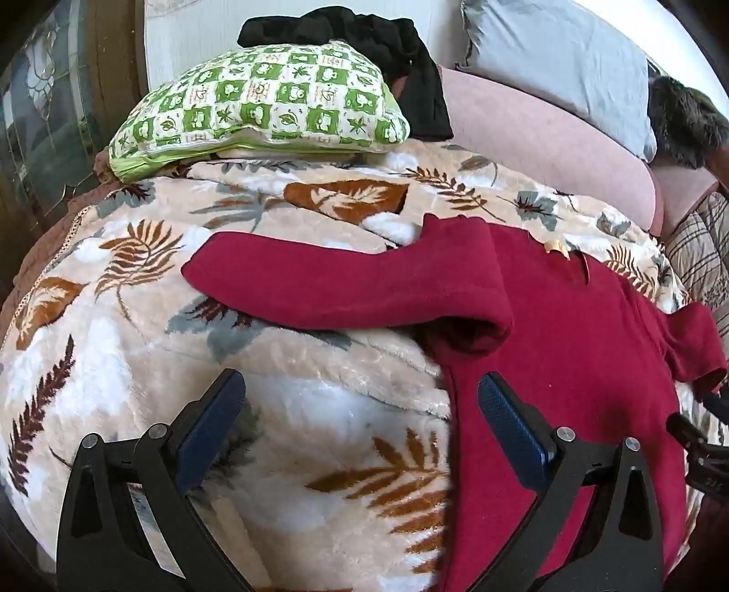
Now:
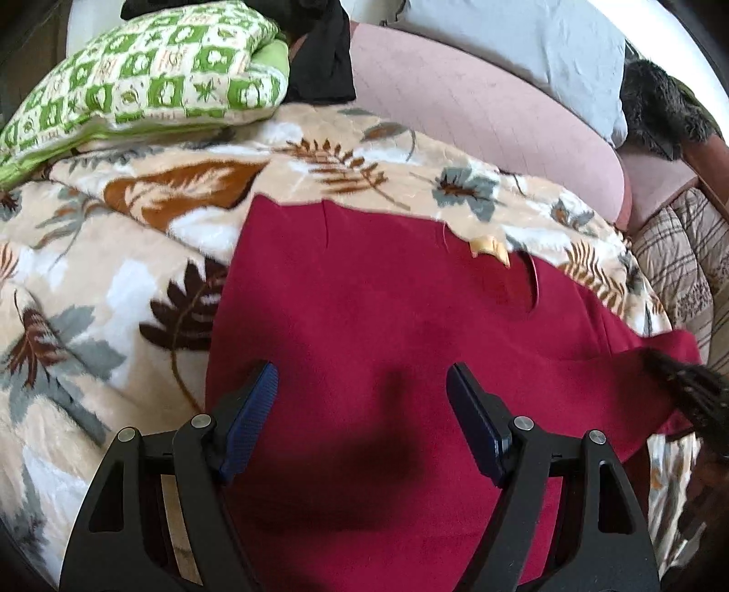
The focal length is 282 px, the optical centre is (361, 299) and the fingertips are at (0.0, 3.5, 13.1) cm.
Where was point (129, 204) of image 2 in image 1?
[318, 203]
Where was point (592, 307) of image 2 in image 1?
[629, 293]
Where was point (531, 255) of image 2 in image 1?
[583, 253]
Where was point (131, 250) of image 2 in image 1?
[332, 235]
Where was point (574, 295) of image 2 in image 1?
[615, 282]
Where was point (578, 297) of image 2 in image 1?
[618, 284]
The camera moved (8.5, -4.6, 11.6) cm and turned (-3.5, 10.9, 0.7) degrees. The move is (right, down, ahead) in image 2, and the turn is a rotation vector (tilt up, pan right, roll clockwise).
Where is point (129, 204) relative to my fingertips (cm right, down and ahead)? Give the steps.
In image 1: (318, 203)
Lens distortion: too large to triangulate
Depth ≈ 16.2 cm
Right of the camera ≈ -19.0 cm
Down from the camera ≈ -7.8 cm
Offset = (right, down, depth) − fingertips = (-19.0, -7.8, 16.2) − (0.0, 3.5, 13.1) = (-19.0, -11.3, 3.1) cm
Between the fingers? no
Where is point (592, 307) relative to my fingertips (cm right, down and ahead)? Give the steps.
In image 1: (629, 293)
Lens distortion: too large to triangulate
Depth ≈ 22.7 cm
Right of the camera ≈ 24.9 cm
Down from the camera ≈ 0.9 cm
Offset = (right, down, depth) − fingertips = (24.9, 0.9, 22.7) − (0.0, 3.5, 13.1) = (24.9, -2.6, 9.6) cm
Between the fingers? no
